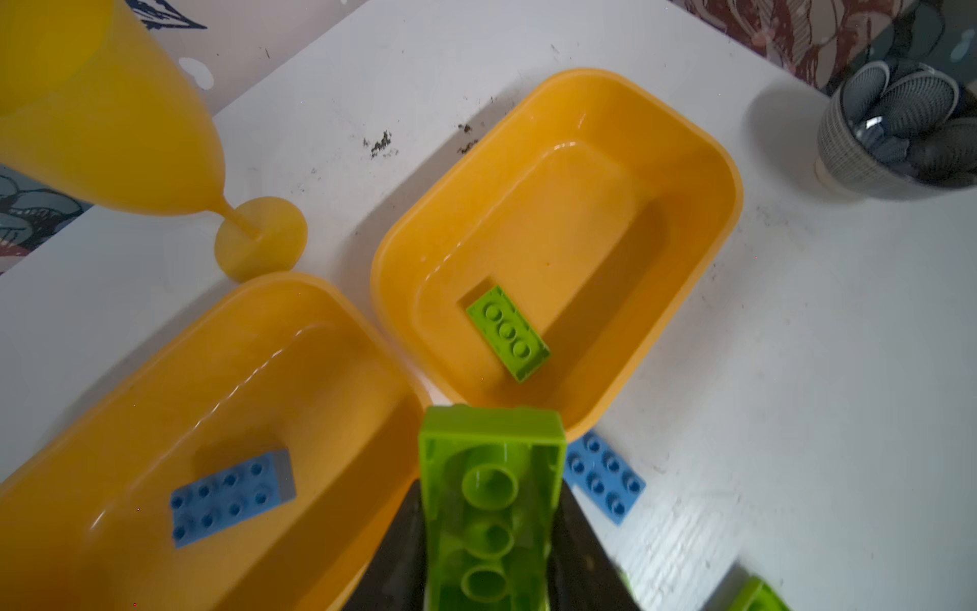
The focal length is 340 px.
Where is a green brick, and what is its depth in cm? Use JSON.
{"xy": [517, 344], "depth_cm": 24.9}
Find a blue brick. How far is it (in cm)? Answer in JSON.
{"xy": [249, 489], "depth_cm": 21.1}
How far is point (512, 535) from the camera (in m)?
0.07
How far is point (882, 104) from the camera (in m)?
0.29
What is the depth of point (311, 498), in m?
0.23
